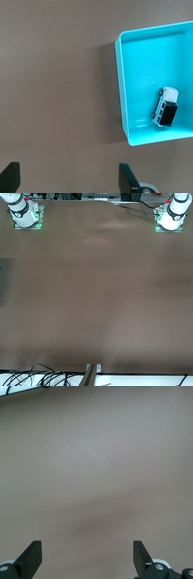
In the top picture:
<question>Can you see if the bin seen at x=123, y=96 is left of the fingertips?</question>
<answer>no</answer>
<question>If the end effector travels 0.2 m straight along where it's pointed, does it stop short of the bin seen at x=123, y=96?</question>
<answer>yes</answer>
